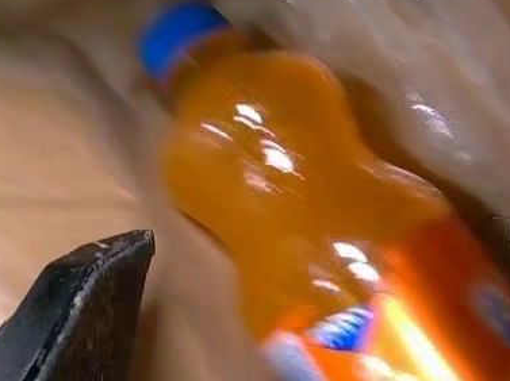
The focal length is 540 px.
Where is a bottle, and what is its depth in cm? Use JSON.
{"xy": [397, 338], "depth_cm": 10.2}
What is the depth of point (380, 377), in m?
0.102
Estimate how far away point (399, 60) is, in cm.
12.3
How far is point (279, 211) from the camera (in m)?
0.113
